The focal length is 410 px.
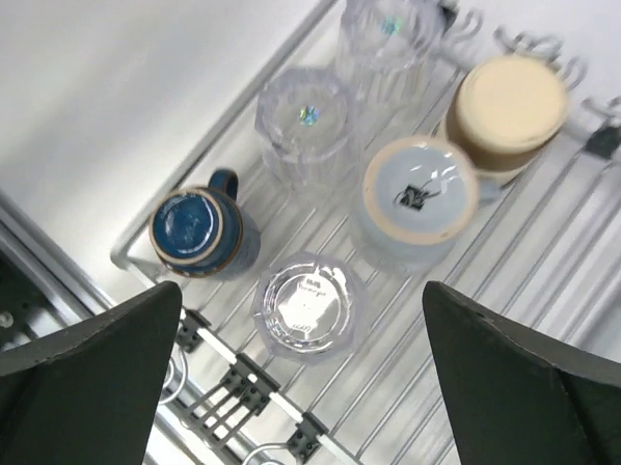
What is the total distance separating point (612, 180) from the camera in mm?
347

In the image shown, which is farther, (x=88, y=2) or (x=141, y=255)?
(x=88, y=2)

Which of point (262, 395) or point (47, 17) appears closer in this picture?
point (262, 395)

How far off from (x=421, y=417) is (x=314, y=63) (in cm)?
34.8

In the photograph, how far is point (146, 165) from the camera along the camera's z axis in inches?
16.24

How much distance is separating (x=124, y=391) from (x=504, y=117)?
249 millimetres

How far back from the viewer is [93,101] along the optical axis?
435 millimetres

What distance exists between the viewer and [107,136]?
1.392ft

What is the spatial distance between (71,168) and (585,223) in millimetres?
499

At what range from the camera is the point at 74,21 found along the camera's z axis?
460 mm

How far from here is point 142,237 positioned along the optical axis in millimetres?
396

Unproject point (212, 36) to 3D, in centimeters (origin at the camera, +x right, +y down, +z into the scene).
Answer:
(-10.5, -21.0, 43.5)

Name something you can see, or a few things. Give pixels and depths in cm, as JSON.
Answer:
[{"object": "black clips", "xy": [234, 381], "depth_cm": 30.7}]

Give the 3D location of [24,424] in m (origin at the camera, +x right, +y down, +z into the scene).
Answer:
(-0.049, 0.033, 0.068)

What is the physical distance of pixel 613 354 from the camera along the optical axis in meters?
0.327

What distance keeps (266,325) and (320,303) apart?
0.112ft

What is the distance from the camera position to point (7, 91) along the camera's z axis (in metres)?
0.450
